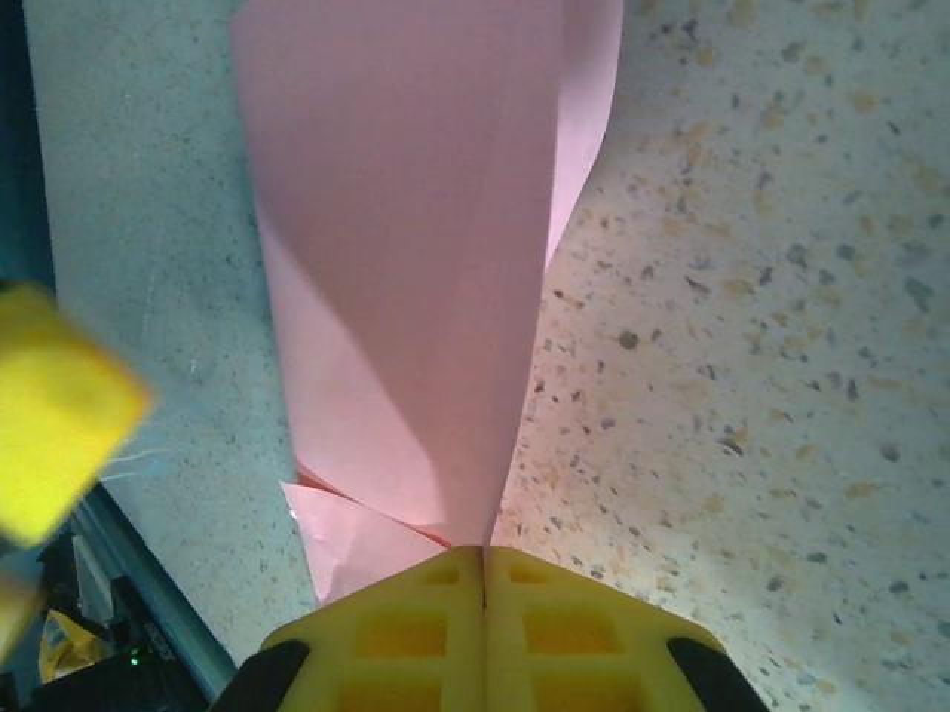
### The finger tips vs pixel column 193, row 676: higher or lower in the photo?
The finger tips are higher in the photo.

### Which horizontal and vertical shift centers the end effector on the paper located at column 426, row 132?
0.013 m to the left and 0.061 m up, roughly.

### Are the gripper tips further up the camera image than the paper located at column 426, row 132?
No.

